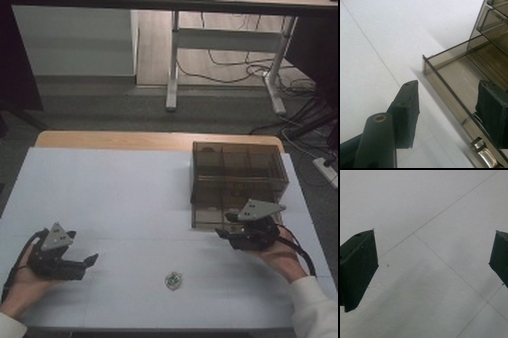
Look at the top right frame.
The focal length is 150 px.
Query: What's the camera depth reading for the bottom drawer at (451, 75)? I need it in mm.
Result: ~189 mm
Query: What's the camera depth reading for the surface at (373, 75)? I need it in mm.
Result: ~184 mm
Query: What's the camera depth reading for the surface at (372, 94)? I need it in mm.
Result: ~170 mm
